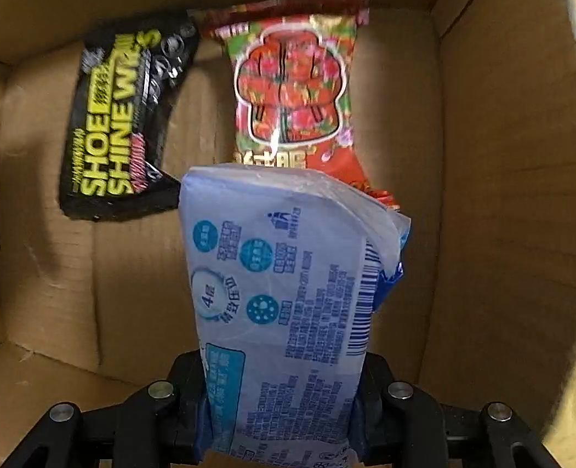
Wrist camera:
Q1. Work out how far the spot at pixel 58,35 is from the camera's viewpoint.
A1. About 168 millimeters.

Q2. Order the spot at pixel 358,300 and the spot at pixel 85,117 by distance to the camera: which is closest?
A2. The spot at pixel 358,300.

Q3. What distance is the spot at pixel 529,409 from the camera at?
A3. About 81 millimeters.

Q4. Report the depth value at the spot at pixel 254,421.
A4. About 79 millimeters.

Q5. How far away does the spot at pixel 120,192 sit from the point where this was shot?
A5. About 175 millimeters.

